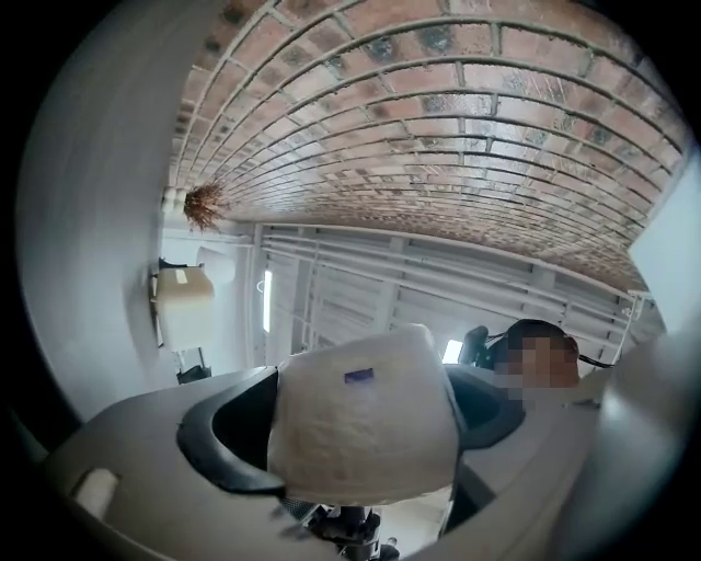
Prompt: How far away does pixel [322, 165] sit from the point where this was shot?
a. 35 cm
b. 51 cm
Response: b. 51 cm

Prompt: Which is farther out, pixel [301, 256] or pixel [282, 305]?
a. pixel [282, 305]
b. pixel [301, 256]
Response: a. pixel [282, 305]

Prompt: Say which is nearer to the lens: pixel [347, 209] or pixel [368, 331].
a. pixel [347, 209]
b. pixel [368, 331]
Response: a. pixel [347, 209]

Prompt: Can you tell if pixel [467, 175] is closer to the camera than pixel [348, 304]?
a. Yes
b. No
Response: a. Yes

